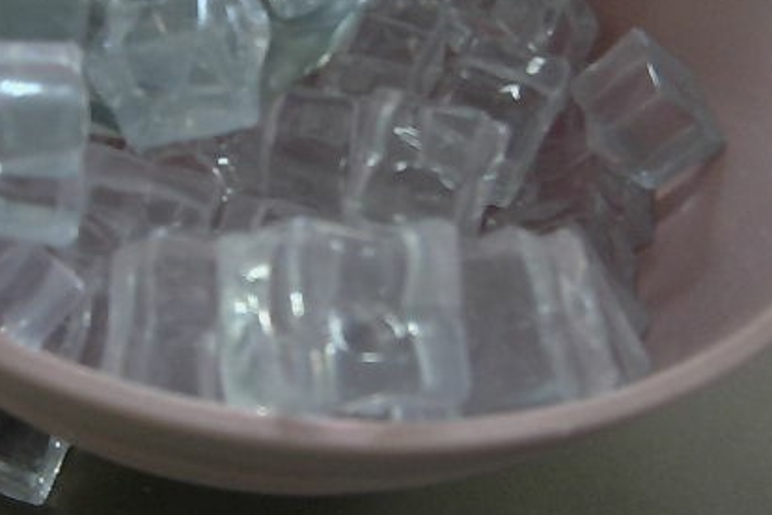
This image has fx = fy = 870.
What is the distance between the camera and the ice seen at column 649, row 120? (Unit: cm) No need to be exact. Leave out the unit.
18
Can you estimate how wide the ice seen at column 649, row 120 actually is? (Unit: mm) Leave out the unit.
28
